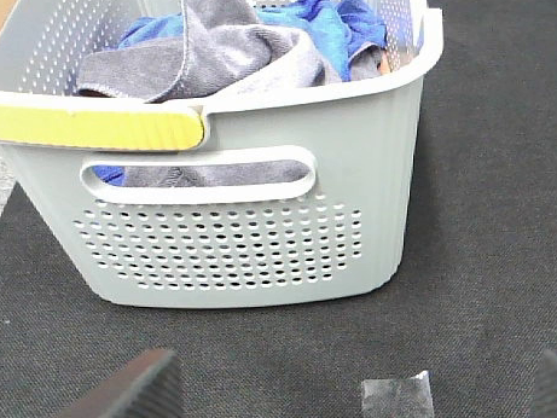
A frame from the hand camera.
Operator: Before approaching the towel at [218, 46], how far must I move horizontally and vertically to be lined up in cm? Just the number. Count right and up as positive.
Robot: -9.7, 4.8
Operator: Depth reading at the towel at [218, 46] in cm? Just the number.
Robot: 43.3
